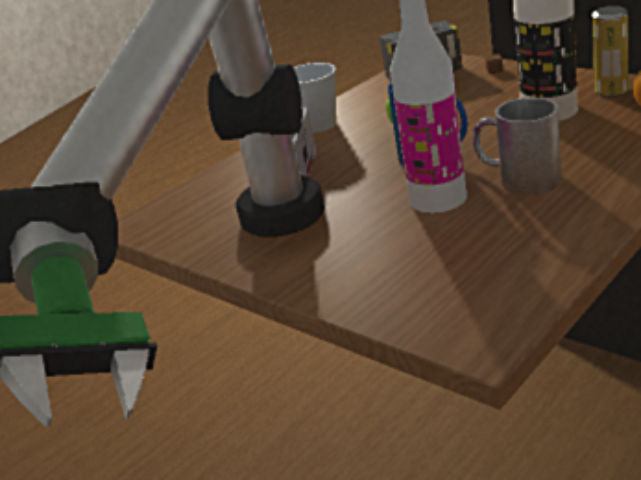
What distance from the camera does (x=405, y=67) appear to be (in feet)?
3.24

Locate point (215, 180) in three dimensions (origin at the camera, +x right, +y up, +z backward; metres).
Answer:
(-0.155, 0.090, -1.280)

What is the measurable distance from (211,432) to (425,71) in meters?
1.35

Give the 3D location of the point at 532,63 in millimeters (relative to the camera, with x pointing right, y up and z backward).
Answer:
(313, 261, -1213)

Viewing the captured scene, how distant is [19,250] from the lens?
2.451 feet

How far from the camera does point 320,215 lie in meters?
1.11

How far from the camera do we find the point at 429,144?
102.6 cm

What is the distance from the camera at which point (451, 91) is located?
100.9cm

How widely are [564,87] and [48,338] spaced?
0.85 metres

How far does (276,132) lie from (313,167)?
22.3cm

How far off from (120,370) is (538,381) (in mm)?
1534

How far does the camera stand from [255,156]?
3.489ft

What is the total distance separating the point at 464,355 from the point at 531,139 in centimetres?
33.8

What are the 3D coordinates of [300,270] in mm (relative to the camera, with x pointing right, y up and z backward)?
(-23, -36, -1015)

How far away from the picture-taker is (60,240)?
0.74m

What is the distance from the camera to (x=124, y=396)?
0.64 metres

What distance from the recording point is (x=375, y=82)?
152.8 centimetres
